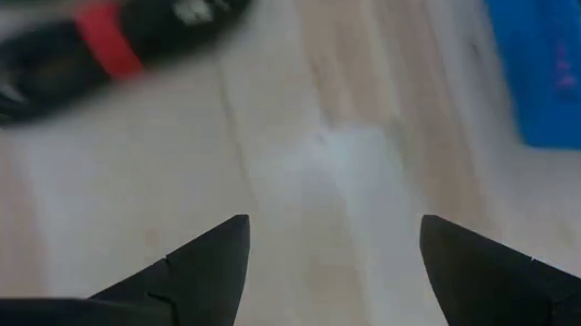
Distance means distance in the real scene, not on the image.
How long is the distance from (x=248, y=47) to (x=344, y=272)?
123mm

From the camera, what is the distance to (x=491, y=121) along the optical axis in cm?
20.2

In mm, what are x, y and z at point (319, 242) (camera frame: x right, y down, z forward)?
(14, 40, 176)

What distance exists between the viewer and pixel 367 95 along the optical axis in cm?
19.0

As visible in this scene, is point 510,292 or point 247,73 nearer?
point 510,292

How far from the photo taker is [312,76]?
0.608 feet

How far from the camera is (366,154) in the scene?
0.609 ft

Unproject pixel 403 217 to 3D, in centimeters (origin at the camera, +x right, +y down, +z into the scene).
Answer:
(6.0, 2.9, 18.5)

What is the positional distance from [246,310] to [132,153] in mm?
90

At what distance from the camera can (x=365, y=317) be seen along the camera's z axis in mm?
175

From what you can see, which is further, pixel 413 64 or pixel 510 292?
pixel 413 64

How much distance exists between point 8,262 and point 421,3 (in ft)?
0.791

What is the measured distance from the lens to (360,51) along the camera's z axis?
0.192 m

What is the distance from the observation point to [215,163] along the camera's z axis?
0.171 m

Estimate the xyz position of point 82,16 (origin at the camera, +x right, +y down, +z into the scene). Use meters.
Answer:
(-0.084, -0.059, 0.147)

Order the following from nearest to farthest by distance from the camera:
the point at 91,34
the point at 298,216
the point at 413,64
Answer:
the point at 91,34, the point at 298,216, the point at 413,64

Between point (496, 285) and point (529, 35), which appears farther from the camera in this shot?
point (529, 35)

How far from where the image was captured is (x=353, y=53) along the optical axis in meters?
0.191

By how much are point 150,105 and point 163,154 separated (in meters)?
0.024

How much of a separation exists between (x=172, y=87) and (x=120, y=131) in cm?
3.1

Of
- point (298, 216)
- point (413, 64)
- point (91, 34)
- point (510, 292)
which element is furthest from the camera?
point (413, 64)

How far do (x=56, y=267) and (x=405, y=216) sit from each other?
165 mm

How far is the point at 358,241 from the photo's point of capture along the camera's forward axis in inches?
7.05
